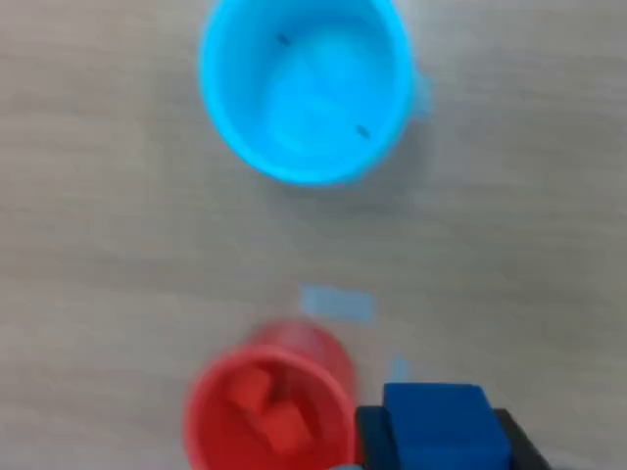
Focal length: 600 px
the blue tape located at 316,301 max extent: 2 inches
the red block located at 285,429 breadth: 1 inch
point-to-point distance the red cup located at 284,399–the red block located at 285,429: 1 inch
